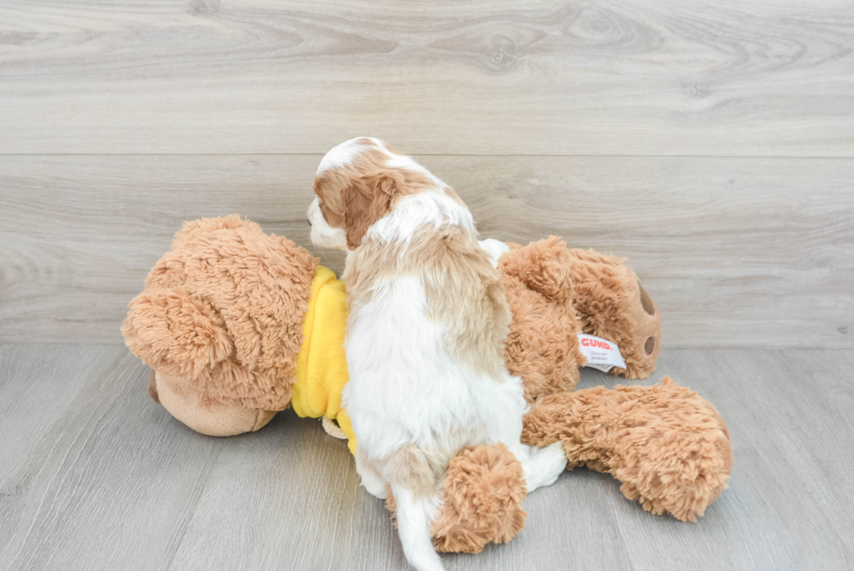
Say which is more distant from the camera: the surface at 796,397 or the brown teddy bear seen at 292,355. the surface at 796,397
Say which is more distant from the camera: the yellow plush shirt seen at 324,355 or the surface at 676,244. the surface at 676,244
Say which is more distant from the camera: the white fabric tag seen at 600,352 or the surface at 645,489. the white fabric tag seen at 600,352
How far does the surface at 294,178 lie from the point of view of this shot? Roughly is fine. 66 cm
